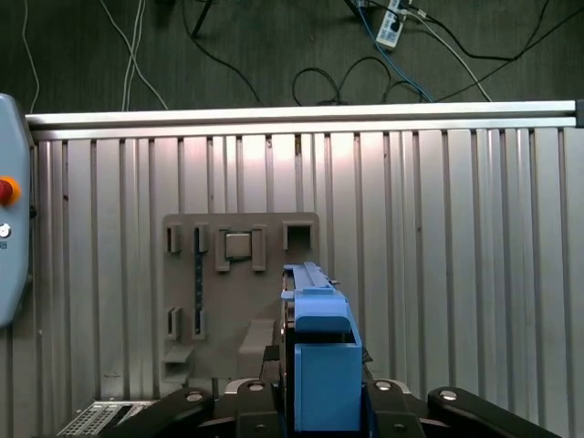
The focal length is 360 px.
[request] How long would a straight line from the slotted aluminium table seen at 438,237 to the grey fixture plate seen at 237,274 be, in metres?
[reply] 0.275 metres
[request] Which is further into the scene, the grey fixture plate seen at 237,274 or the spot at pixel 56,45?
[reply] The spot at pixel 56,45
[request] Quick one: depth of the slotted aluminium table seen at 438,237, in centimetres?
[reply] 49.1 centimetres
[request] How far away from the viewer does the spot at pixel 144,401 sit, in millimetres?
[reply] 475 millimetres
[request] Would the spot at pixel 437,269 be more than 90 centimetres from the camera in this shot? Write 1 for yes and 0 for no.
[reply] 0
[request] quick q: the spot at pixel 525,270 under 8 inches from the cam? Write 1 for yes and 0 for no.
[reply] 0
